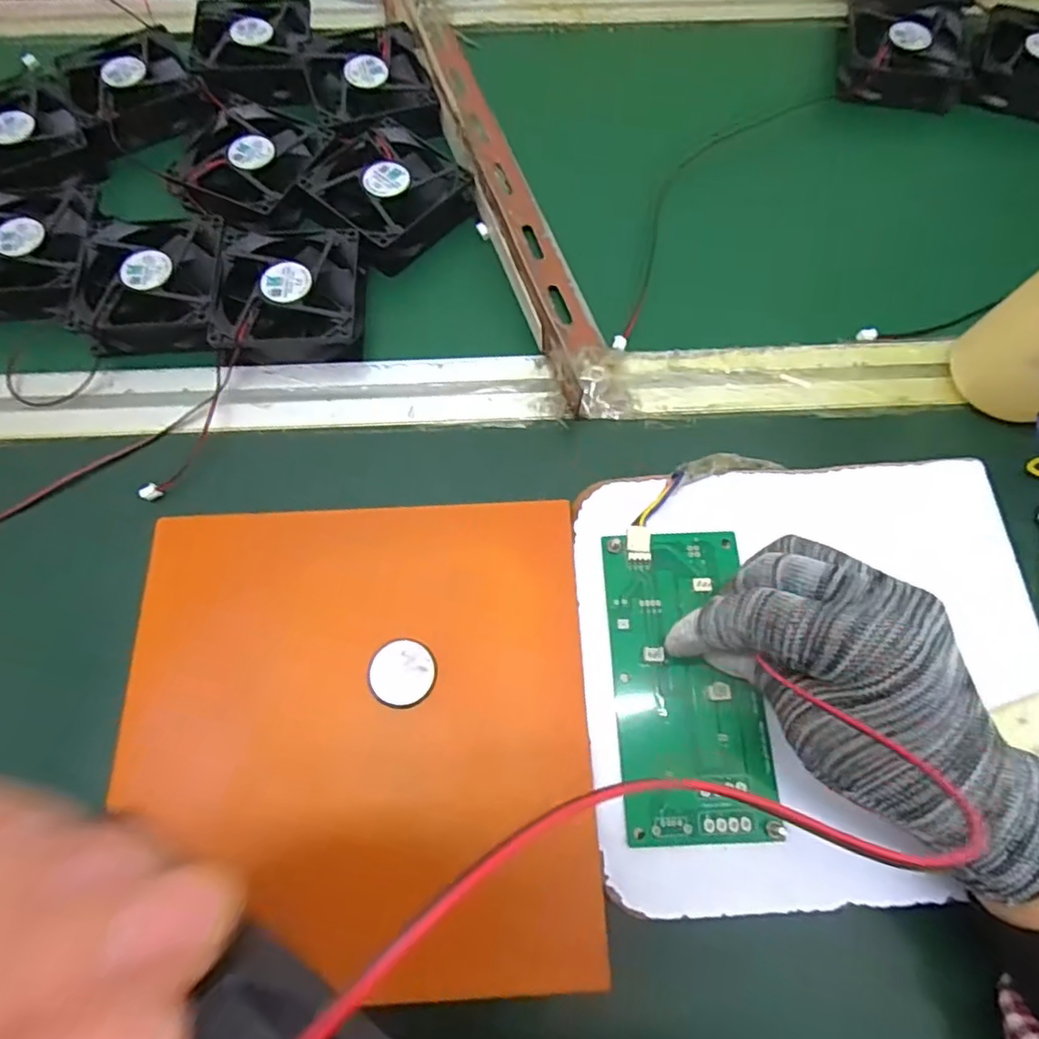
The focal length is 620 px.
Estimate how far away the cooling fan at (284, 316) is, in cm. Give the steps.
Endpoints: (213, 302), (365, 302)
True span ≈ 9.0 cm
Span in pixels = 365 - 213 = 152 px
Depth = focal length × true span / span in pixels = 620 × 9.0 / 152 = 36.7 cm
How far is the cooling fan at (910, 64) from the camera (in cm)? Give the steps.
Endpoints: (837, 55), (969, 55)
True span ≈ 9.5 cm
Span in pixels = 969 - 837 = 132 px
Depth = focal length × true span / span in pixels = 620 × 9.5 / 132 = 44.6 cm
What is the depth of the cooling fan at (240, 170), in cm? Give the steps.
Endpoints: (281, 113), (204, 214)
True span ≈ 8.3 cm
Span in pixels = √((281 - 204)² + (214 - 113)²) = 127 px
Depth = focal length × true span / span in pixels = 620 × 8.3 / 127 = 40.5 cm
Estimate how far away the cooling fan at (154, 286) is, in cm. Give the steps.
Endpoints: (76, 285), (215, 285)
True span ≈ 8.3 cm
Span in pixels = 215 - 76 = 139 px
Depth = focal length × true span / span in pixels = 620 × 8.3 / 139 = 37.0 cm
